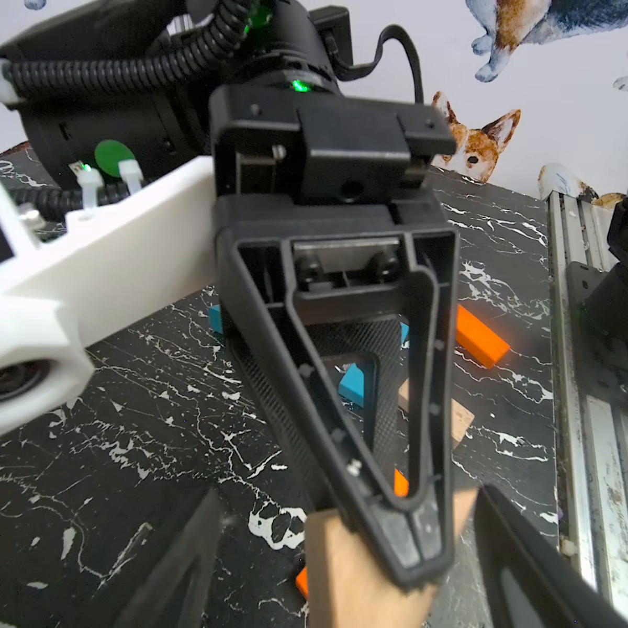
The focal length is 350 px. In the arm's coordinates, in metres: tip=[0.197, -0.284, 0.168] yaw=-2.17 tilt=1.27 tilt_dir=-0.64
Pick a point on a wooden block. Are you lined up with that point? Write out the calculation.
Wooden block: pixel (355, 596)
Going straight down, the gripper lands at: (350, 504)
Error right in the picture ≈ -0.001 m
Error up in the picture ≈ -0.020 m
Picture right, in the arm's axes = (cos(yaw), sin(yaw)) = (cos(-2.17), sin(-2.17)) = (-0.564, -0.826)
Picture up, in the arm's axes = (-sin(yaw), cos(yaw)) = (0.826, -0.564)
Move = error right × picture right + error up × picture up = -0.001 × (-0.564, -0.826) + (-0.020) × (0.826, -0.564) = (-0.016, 0.012) m
New position = tip + move = (0.197, -0.284) + (-0.016, 0.012) = (0.181, -0.272) m
Length of the move = √((-0.016)² + 0.012²) = 0.02000 m
Lined up (within 0.02 m)? 0.02000 ≥ 0.02, so no
